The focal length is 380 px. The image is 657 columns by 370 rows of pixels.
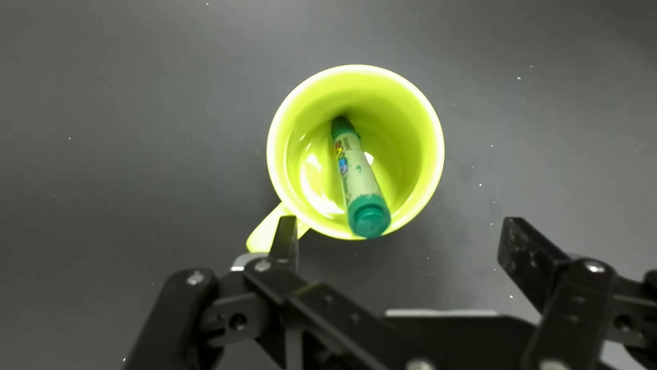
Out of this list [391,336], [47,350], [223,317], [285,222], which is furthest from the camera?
[47,350]

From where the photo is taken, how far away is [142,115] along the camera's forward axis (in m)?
0.284

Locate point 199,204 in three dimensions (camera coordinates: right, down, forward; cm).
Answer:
(-9.6, 1.3, 27.8)

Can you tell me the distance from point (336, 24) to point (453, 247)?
0.616 ft

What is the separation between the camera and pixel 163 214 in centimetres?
27.8

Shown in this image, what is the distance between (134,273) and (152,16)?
195 mm

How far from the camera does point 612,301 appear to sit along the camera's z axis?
93 millimetres

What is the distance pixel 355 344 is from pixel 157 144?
25.4 cm

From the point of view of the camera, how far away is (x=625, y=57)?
0.917 feet

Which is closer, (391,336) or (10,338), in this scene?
(391,336)

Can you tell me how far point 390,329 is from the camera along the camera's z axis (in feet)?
0.261

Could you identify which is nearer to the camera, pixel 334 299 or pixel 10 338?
pixel 334 299

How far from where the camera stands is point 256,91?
0.933 ft

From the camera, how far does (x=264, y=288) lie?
0.105m

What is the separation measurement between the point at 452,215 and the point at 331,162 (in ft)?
0.316

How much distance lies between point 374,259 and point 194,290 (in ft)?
0.609

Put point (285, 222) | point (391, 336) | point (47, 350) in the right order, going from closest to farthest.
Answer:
1. point (391, 336)
2. point (285, 222)
3. point (47, 350)

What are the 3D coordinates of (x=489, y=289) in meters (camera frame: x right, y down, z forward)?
(0.114, 0.073, 0.269)

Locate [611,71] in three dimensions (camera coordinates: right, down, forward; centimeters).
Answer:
(20.8, -8.6, 27.9)

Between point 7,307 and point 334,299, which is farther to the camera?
point 7,307

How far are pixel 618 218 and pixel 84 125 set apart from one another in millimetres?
399

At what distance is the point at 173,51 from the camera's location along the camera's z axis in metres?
0.288

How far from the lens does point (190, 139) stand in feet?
0.926
